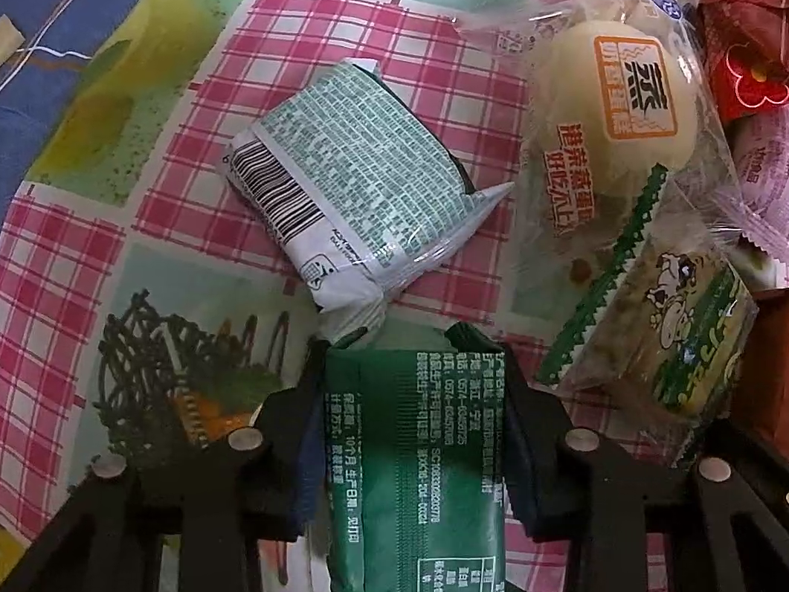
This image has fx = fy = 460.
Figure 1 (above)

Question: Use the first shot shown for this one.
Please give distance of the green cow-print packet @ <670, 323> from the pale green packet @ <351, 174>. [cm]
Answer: 9.1

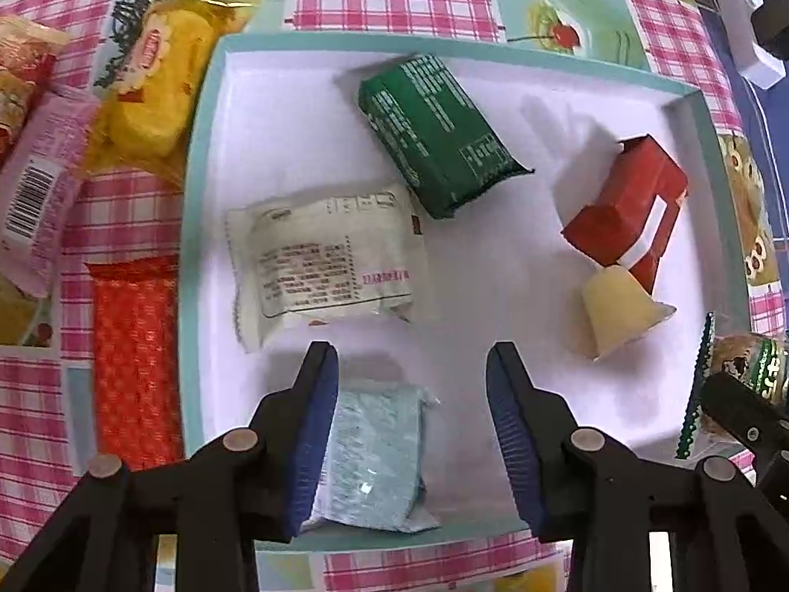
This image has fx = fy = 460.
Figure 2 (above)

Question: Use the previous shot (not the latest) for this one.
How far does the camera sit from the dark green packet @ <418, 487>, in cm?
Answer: 8.9

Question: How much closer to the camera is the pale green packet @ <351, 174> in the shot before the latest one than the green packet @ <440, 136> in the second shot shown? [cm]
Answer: 8.4

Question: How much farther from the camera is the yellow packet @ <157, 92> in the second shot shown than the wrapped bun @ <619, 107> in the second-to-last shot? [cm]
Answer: 6.0

